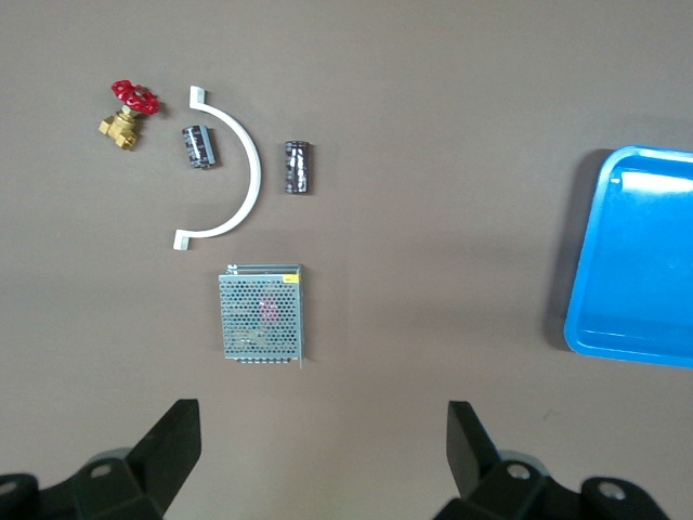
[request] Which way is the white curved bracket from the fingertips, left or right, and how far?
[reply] 196 mm left
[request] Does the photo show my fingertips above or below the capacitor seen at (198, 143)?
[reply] below
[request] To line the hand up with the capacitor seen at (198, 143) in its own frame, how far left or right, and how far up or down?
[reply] 170 mm left and 176 mm up
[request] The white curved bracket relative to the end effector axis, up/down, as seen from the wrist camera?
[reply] 67 mm up
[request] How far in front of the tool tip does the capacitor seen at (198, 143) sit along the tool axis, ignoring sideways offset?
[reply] 349 mm
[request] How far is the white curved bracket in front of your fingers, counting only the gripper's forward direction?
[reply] 362 mm
